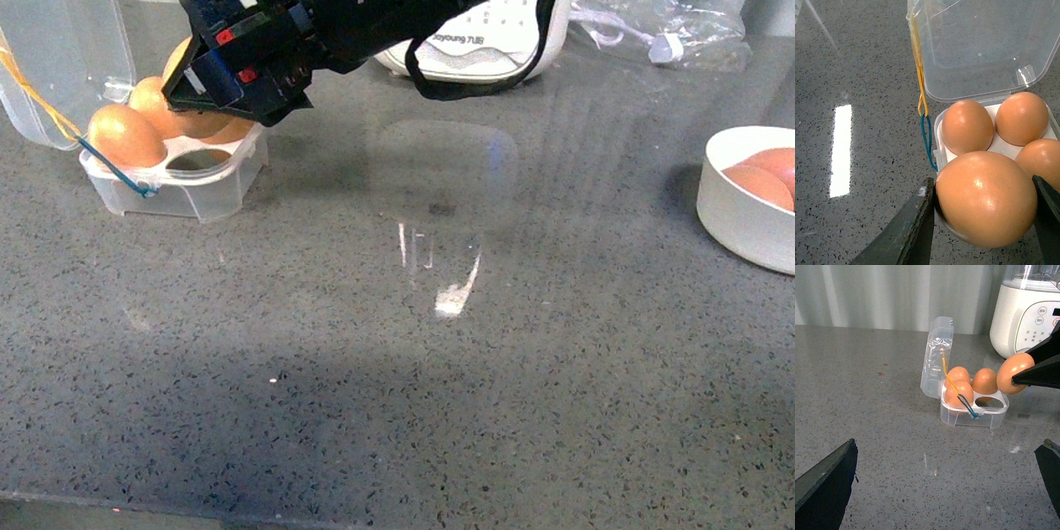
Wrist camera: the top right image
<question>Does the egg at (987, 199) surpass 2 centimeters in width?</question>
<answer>yes</answer>
